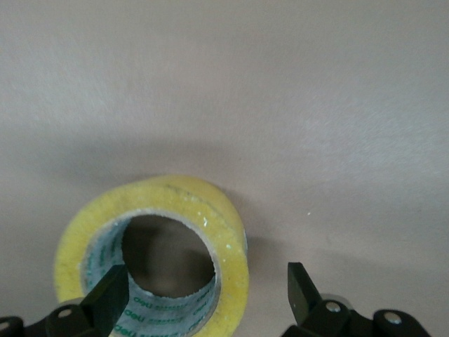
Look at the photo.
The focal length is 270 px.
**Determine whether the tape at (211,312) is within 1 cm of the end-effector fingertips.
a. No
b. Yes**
a.

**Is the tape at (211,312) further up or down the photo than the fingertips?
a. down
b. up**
a.

